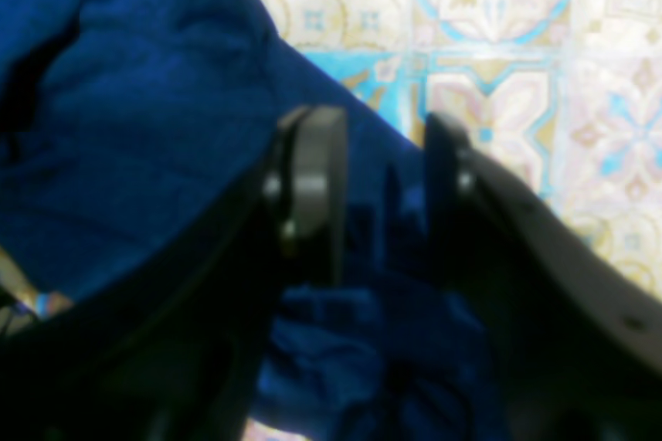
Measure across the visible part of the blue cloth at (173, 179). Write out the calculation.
Actual size ≈ 14.8 cm
Edges: (54, 290), (304, 58)
Apparent size = √((304 - 54)² + (290 - 58)²) = 341 px
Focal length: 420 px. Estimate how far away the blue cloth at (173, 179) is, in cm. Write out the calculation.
Depth = focal length · actual size / apparent size = 420 · 14.8 / 341 = 18.2 cm
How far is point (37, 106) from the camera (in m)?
0.177
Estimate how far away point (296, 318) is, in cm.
19.6
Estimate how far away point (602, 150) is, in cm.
23.5
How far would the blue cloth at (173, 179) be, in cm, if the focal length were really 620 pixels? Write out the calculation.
Depth = focal length · actual size / apparent size = 620 · 14.8 / 341 = 26.9 cm
